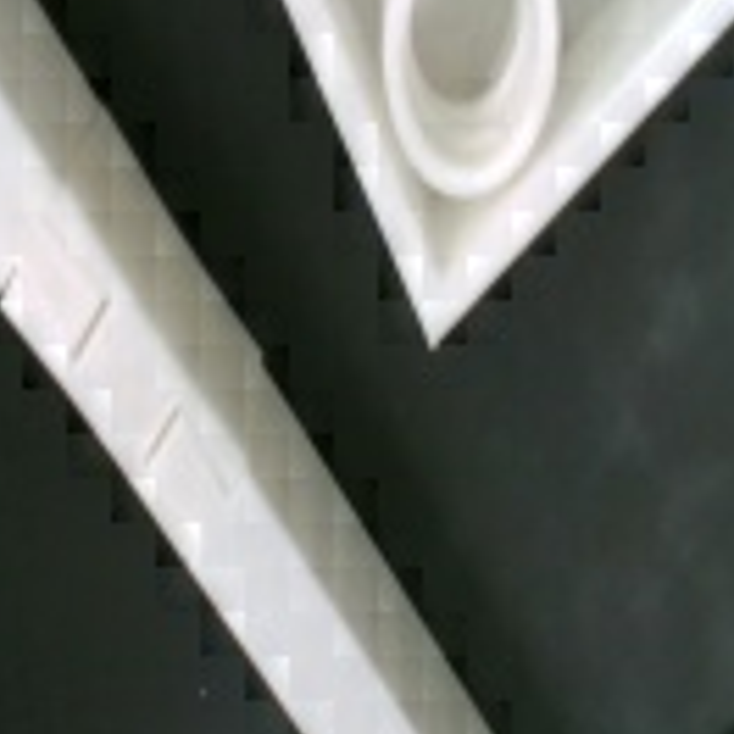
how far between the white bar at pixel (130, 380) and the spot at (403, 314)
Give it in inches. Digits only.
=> 2.6
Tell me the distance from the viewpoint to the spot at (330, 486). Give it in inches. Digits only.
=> 8.6
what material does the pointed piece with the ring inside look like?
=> It looks like moulded plastic.
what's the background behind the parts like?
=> It's a dark, nearly black surface with some faint lighter smudges.
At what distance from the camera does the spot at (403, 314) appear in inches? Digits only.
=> 8.3
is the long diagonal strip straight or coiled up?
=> It's straight, not coiled.
